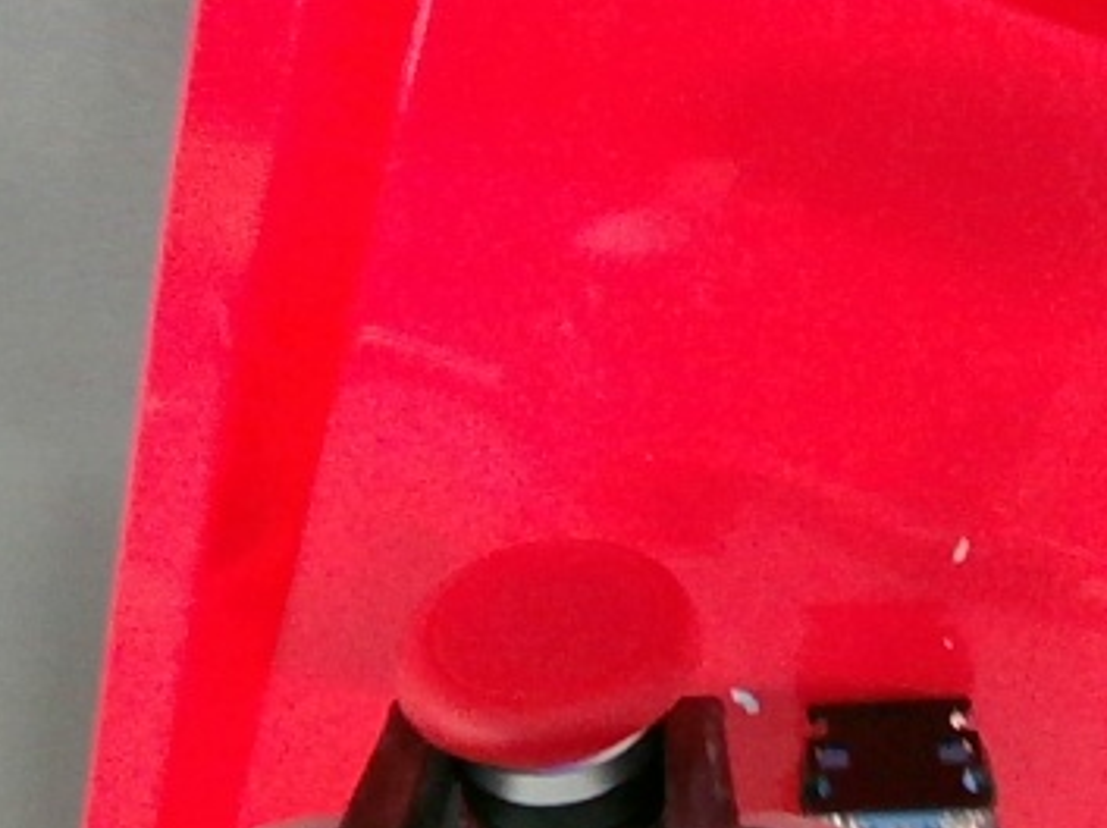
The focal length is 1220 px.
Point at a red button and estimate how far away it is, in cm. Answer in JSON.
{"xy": [553, 647], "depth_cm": 15.4}
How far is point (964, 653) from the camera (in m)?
0.232
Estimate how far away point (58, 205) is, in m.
0.208
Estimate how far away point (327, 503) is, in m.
0.230
